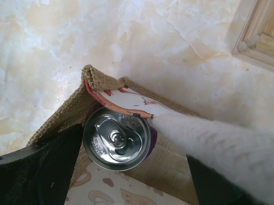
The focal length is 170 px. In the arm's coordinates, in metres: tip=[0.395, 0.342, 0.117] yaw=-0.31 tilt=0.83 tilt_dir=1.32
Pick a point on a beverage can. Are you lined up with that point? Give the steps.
Beverage can: at (116, 139)
Where the gripper would land if it went straight down: (132, 126)
Offset right in the image ≈ -0.012 m
Offset up in the image ≈ -0.007 m
Image right, in the arm's axes = (cos(yaw), sin(yaw)) = (cos(-0.31), sin(-0.31)) = (0.952, -0.305)
Image up, in the arm's axes = (-sin(yaw), cos(yaw)) = (0.305, 0.952)
Move = offset right · image right + offset up · image up = -0.012 · (0.952, -0.305) + (-0.007) · (0.305, 0.952) = (-0.014, -0.003) m
New position = tip + move = (0.395, 0.342) + (-0.014, -0.003) = (0.381, 0.339) m
Length of the move = √((-0.014)² + (-0.003)²) = 0.014 m
Lined up (within 0.02 m)? 0.014 < 0.02, so yes
